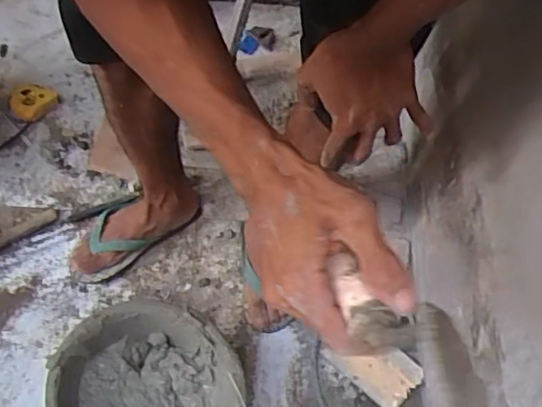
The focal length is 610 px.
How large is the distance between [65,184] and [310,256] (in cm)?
80.3

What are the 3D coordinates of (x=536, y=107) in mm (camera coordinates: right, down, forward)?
(273, -96, 667)

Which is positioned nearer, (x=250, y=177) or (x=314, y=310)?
(x=314, y=310)

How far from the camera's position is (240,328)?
0.99m

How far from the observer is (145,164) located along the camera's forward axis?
2.898 ft

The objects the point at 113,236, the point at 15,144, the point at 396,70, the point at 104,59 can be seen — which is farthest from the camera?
the point at 15,144

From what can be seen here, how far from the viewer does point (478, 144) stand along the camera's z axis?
814 millimetres

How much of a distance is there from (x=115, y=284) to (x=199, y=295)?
0.14 meters

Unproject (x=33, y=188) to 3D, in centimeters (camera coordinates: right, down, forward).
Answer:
(-41.8, -2.6, 105.1)

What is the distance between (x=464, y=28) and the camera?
91.3cm

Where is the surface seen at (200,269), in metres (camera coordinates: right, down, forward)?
(-0.121, 0.114, 1.027)

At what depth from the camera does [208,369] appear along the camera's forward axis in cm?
84.0

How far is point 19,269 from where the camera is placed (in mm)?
978

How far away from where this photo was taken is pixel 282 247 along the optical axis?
0.37 m

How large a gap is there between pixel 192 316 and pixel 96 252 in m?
0.24

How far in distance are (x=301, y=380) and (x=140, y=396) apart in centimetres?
26.6

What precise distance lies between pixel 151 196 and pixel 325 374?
1.291ft

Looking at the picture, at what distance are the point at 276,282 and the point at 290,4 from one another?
1.04 metres

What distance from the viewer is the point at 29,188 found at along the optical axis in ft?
3.44

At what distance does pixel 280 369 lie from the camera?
0.96 metres

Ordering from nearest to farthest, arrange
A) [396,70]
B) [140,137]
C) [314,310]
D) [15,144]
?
[314,310]
[396,70]
[140,137]
[15,144]

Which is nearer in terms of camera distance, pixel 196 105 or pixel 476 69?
pixel 196 105

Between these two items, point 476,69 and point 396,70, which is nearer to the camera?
point 396,70
